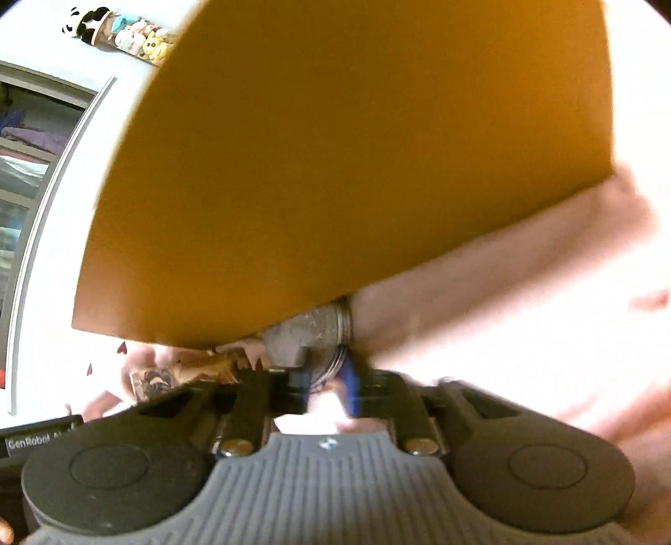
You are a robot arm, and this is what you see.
Please report the distance between the lens and the round silver tin located at (x=312, y=335). Measure in cm. Round it.
Depth: 16 centimeters.
whether the spot at pixel (x=414, y=375) is farther from the viewer than the spot at pixel (x=550, y=467)
(yes/no)
yes
How far away from the viewer does the spot at pixel (x=531, y=386) sit? Measure in cm. Round it.
Approximately 9 centimeters.
What distance is the spot at pixel (x=223, y=180) from the camera at? Measure in cm. Round it.
Estimated at 8 centimeters.
Roughly how far is the spot at pixel (x=223, y=180) from the round silver tin located at (x=312, y=335) in the actual scene? Measure in cm. Round it.
That's roughly 10 centimeters.
Distance of the spot at pixel (x=118, y=317) from camera < 30 centimeters? (yes/no)
yes
What's the z-distance of the spot at pixel (x=262, y=111) from the camera? Measure in cm. Round it.
Roughly 6 centimeters from the viewpoint.
Report the point-to-point distance between the spot at pixel (x=414, y=375) and the spot at pixel (x=531, y=386). Measure in cm. Round it.
Around 5 centimeters, point to point.
